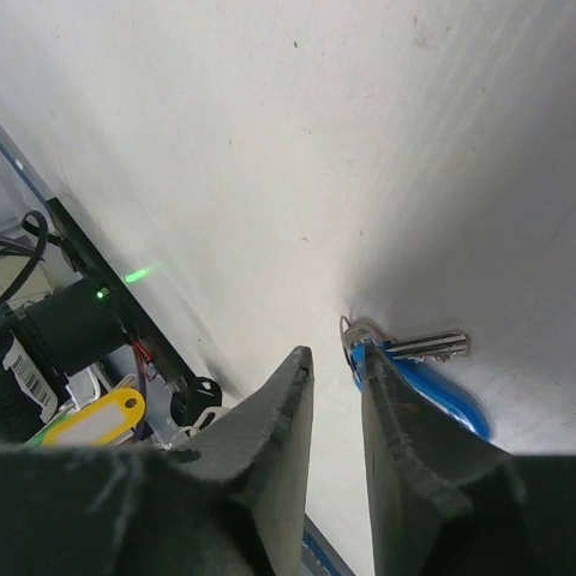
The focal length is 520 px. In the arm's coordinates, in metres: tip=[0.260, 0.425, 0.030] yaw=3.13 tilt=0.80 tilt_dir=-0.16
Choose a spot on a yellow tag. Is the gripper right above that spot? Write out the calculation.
Yellow tag: pixel (91, 426)
Going straight down, the gripper lands at: (360, 337)
Offset right in the picture ≈ -0.127 m
Offset up in the picture ≈ -0.121 m
Picture right, in the arm's axes = (cos(yaw), sin(yaw)) = (cos(3.13), sin(3.13)) = (-1.000, 0.012)
Picture up, in the arm's axes = (-sin(yaw), cos(yaw)) = (-0.012, -1.000)
Move = offset right × picture right + offset up × picture up = -0.127 × (-1.000, 0.012) + (-0.121) × (-0.012, -1.000) = (0.128, 0.119) m
Target = tip + move = (0.260, 0.425) + (0.128, 0.119) = (0.388, 0.544) m
Distance to move = √(0.128² + 0.119²) = 0.175 m
Lined up (within 0.02 m)? 0.175 ≥ 0.02, so no
